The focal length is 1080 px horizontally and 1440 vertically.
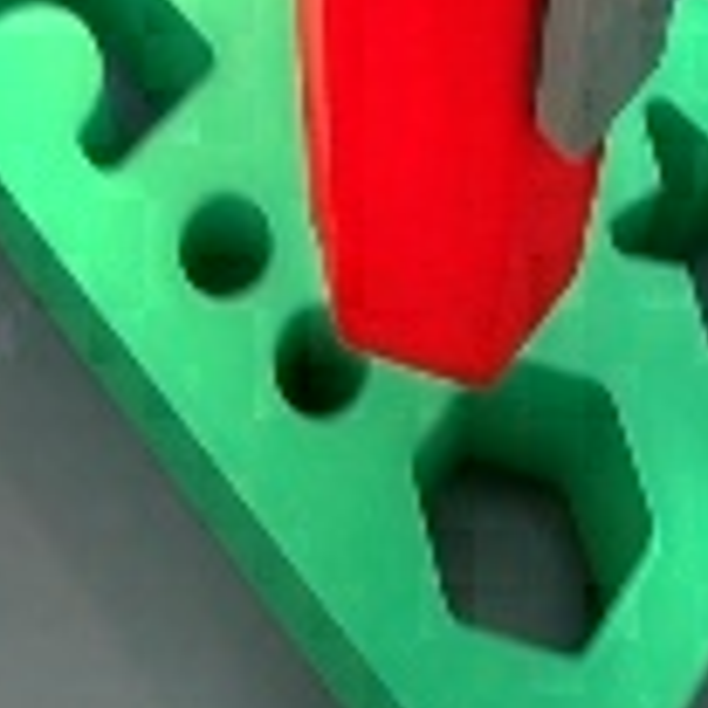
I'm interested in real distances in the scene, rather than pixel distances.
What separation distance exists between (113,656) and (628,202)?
152 millimetres

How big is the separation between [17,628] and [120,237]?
0.079 metres

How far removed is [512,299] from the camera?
17.1 centimetres

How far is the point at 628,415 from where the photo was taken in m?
0.244

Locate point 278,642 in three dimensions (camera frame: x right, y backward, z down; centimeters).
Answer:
(-1.8, -27.7, 5.3)

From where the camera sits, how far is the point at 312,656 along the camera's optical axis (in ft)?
0.868

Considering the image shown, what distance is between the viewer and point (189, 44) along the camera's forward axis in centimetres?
28.3

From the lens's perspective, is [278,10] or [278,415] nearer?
[278,415]

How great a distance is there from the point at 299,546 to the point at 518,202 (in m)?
0.098

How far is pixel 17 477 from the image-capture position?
0.946ft

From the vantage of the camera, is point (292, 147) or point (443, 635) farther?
point (292, 147)

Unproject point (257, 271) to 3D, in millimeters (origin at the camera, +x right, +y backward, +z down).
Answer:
(-24, -277, -16)

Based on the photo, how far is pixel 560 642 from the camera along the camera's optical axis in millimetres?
277

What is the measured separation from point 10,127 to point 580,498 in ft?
0.520

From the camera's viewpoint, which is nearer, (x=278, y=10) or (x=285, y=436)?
(x=285, y=436)

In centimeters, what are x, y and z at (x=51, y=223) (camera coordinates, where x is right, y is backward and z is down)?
(-7.1, -25.5, -2.4)

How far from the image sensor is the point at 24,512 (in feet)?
0.937

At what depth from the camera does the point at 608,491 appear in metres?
0.260

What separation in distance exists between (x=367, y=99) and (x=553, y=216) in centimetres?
3.5

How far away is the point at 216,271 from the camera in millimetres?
279
